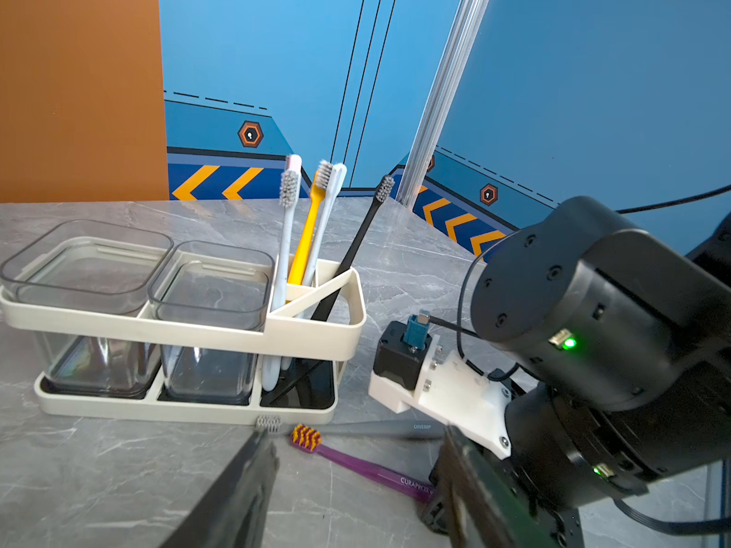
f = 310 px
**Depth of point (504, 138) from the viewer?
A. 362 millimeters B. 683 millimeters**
B. 683 millimeters

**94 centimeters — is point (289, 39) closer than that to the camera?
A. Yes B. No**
A. Yes

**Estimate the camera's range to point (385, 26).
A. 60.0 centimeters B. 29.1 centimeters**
A. 60.0 centimeters

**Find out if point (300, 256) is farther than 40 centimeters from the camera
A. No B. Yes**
A. No

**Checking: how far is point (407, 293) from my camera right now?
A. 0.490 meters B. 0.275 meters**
A. 0.490 meters

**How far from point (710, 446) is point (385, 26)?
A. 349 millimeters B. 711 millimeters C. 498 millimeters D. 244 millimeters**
B. 711 millimeters

